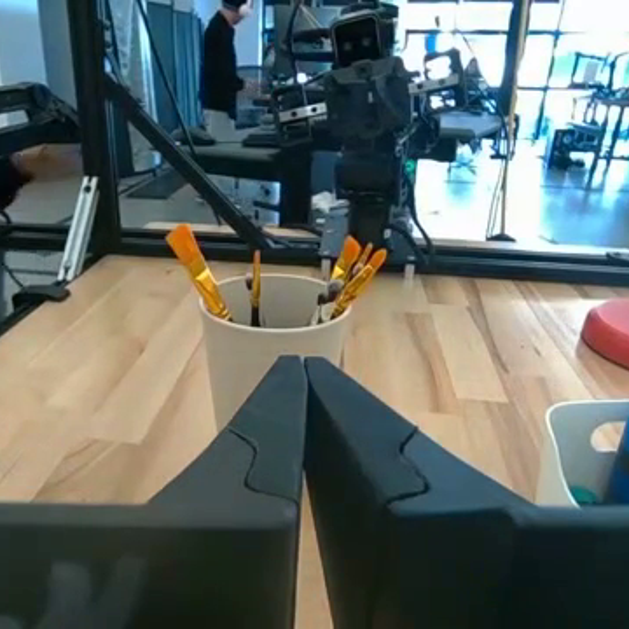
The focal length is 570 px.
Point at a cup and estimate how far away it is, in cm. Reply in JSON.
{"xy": [247, 348], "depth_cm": 29.1}
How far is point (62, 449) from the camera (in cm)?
38.9
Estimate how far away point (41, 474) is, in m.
0.366
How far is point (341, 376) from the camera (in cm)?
9.5
